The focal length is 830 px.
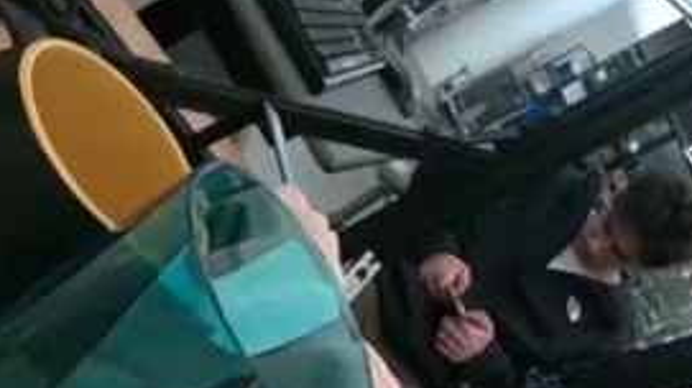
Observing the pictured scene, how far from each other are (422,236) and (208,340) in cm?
51.4

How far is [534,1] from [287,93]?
12.997 feet

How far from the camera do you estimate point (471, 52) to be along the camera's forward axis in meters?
4.645

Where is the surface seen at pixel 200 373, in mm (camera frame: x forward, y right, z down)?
(209, -35, 44)

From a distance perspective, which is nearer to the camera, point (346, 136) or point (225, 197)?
point (225, 197)

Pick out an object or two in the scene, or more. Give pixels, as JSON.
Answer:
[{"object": "seated person", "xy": [550, 292]}]

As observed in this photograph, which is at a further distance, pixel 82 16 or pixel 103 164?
pixel 82 16

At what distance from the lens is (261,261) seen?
0.283 metres

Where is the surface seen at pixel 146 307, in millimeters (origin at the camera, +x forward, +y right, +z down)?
(211, -47, 28)

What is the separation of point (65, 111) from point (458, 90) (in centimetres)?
445.3

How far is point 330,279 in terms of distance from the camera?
0.294 metres

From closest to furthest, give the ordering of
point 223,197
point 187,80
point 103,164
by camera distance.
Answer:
point 223,197, point 103,164, point 187,80

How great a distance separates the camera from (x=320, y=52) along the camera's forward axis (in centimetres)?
96.2

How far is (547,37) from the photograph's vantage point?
4520mm

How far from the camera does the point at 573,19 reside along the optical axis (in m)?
4.501

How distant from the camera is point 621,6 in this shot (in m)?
4.449

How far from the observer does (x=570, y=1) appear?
4522 mm

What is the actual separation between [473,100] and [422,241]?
4.018 meters
